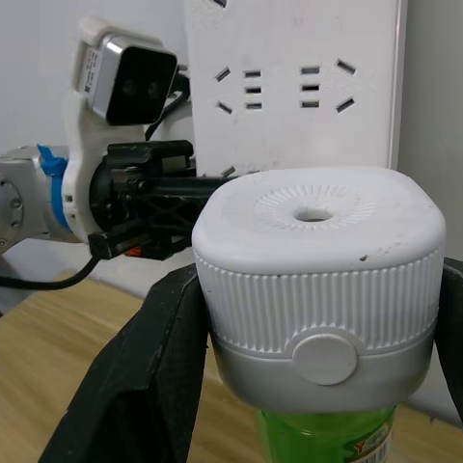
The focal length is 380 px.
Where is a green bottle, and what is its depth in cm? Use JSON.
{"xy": [339, 438], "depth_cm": 9.5}
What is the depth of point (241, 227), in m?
0.081
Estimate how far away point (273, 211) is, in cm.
9.1
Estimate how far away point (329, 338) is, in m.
0.073
